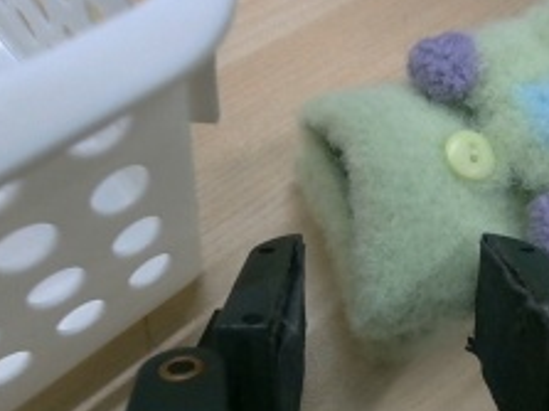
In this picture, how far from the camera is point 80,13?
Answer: Roughly 10.6 cm from the viewpoint.
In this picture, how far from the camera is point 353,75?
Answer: Roughly 17.1 cm from the viewpoint.
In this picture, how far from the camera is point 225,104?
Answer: Roughly 16.3 cm from the viewpoint.
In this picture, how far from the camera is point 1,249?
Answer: Roughly 7.3 cm from the viewpoint.
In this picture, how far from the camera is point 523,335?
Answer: Roughly 7.0 cm from the viewpoint.
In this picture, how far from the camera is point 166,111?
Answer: Roughly 7.6 cm from the viewpoint.
